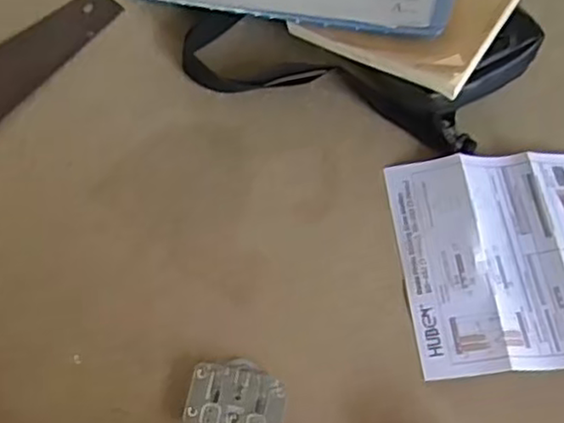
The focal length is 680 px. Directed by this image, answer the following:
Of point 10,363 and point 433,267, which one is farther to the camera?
point 433,267

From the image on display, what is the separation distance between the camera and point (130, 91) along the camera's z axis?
2.287 feet

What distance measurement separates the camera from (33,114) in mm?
677

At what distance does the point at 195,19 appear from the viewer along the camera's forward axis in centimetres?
73.3

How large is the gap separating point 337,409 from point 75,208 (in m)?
0.306

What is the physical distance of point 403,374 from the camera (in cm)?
60.3

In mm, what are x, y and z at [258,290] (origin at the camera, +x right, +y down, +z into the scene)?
(-23, 72, 617)

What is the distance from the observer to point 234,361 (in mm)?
584

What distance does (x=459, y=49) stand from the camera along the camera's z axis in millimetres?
646

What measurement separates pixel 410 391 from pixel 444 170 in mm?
215

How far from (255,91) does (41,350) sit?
33.1 centimetres

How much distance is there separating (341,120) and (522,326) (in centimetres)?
26.1

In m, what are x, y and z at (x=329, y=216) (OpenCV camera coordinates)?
(0.043, 0.005, 0.658)

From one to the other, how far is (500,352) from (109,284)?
0.347 metres

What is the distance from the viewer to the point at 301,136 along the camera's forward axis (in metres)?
0.694

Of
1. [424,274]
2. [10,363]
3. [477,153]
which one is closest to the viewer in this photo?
[10,363]

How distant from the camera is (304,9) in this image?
72.0 cm

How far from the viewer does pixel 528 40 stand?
0.695m

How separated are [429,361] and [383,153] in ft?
0.686

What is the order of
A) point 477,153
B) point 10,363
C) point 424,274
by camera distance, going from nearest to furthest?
point 10,363 → point 424,274 → point 477,153

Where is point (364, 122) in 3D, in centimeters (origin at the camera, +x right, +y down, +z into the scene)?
(8.2, -9.0, 71.1)

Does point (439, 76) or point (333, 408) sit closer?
point (333, 408)
